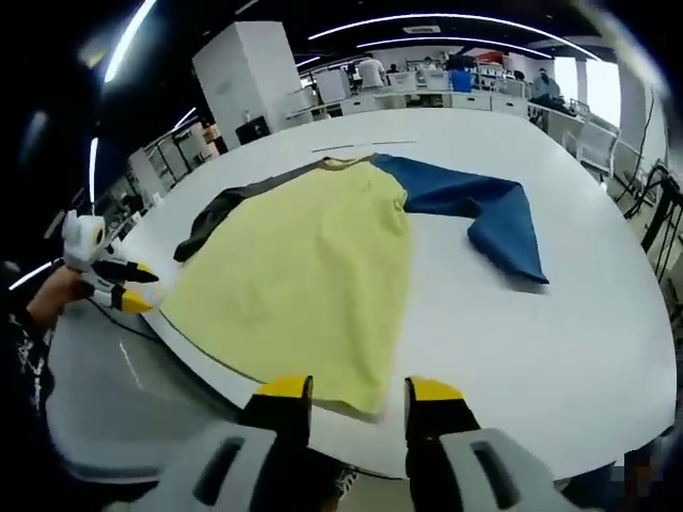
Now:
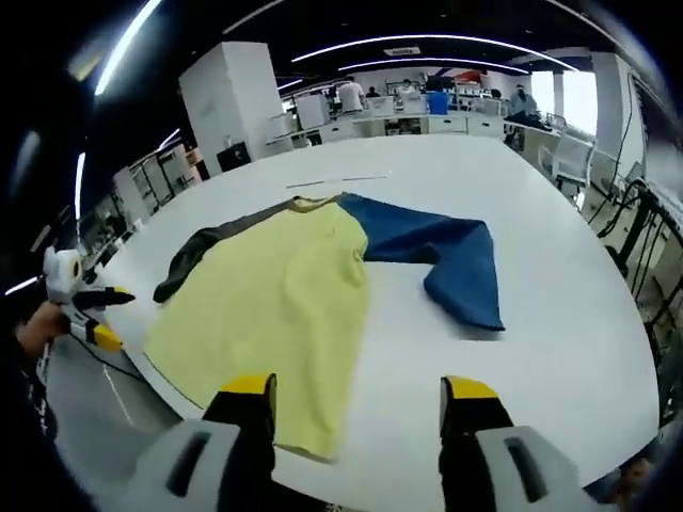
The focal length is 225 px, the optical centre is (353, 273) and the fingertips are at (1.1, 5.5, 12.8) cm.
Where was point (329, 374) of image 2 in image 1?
[373, 320]
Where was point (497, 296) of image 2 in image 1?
[538, 252]
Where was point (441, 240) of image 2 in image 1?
[480, 196]
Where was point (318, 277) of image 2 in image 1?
[357, 227]
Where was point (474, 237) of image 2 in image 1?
[512, 196]
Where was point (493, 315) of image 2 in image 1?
[536, 269]
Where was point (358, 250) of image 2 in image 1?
[398, 199]
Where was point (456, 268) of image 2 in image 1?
[498, 221]
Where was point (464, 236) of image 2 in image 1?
[503, 194]
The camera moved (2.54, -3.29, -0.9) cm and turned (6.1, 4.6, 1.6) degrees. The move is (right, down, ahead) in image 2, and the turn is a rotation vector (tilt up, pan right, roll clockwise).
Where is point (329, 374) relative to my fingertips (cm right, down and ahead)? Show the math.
Same point in image 1: (373, 320)
Lens distortion: too large to triangulate
Depth ≈ 18.2 cm
Right of the camera ≈ -2.1 cm
Down from the camera ≈ 8.9 cm
Offset = (right, down, depth) - fingertips = (-2.1, 8.9, 18.2) - (1.1, 5.5, 12.8) = (-3.2, 3.4, 5.4) cm
Would closing now pinch that exact spot? no
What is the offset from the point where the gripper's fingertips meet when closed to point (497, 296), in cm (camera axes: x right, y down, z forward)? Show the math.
Same point in image 1: (538, 252)
Lens distortion: too large to triangulate
Depth ≈ 20.6 cm
Right of the camera ≈ 15.6 cm
Down from the camera ≈ 2.5 cm
Offset = (right, down, depth) - fingertips = (15.6, 2.5, 20.6) - (1.1, 5.5, 12.8) = (14.5, -3.0, 7.8) cm
Would closing now pinch that exact spot? no
